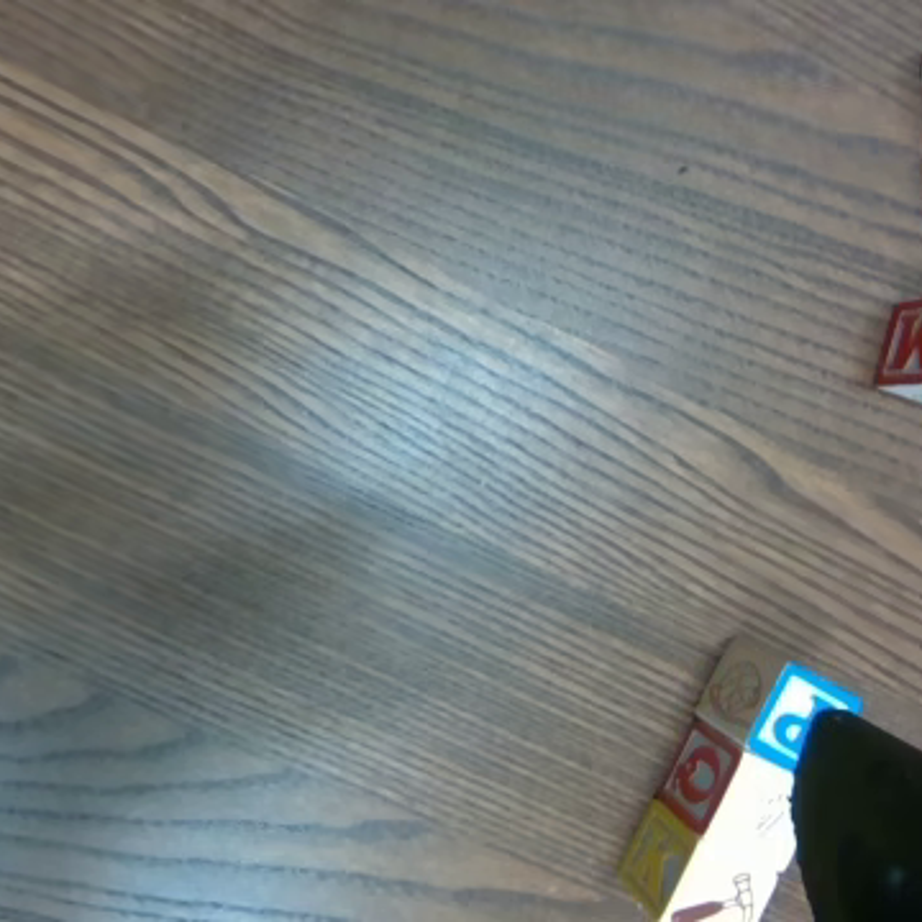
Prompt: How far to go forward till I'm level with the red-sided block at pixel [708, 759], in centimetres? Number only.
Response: 12.5

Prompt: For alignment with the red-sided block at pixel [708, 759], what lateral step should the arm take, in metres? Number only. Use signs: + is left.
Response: -0.115

